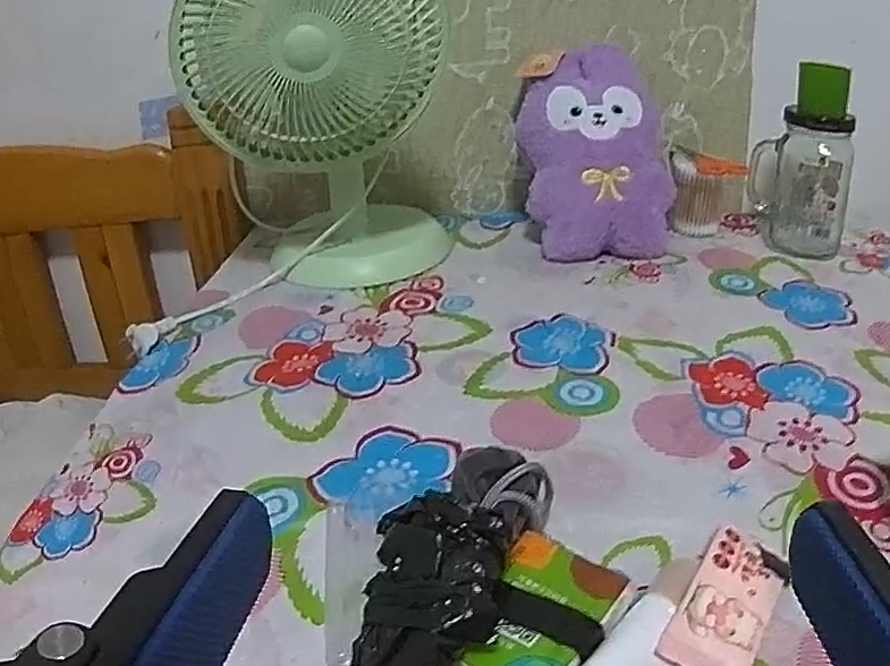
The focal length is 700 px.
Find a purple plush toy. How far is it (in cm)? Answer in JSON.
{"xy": [595, 159], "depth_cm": 62.4}
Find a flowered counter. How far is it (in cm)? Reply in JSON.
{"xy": [612, 355], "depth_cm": 48.8}
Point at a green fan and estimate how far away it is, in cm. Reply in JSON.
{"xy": [312, 67], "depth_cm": 46.8}
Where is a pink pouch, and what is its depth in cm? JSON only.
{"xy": [720, 605], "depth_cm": 26.7}
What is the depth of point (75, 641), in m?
0.07
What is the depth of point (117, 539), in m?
0.31
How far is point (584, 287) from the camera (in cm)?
59.2
